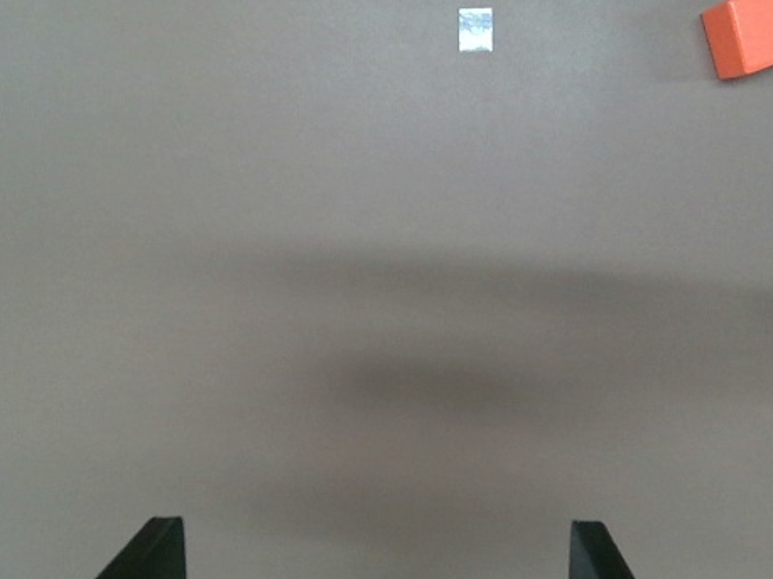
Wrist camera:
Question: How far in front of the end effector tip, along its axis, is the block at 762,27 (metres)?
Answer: 0.27 metres.

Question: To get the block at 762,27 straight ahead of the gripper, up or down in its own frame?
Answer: Up.

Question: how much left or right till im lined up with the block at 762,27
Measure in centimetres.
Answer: 23 centimetres right.

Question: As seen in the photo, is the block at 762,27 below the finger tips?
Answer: No.

